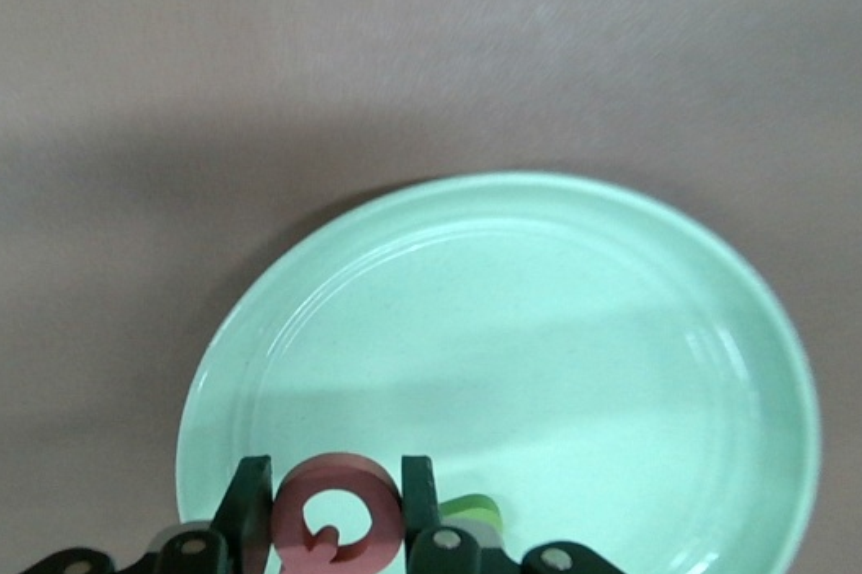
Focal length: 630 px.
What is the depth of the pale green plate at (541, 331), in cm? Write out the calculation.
Real size ~ 18.3 cm
Edge pixels: (231, 314), (819, 447)
Size in the image = sqrt((819 - 231)**2 + (447 - 314)**2) = 603 px
Distance from the camera = focal length * real size / size in the image = 630 * 18.3 / 603 = 19.1 cm
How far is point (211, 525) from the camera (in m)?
0.13
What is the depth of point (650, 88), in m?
0.19
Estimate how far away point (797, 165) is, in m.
0.20
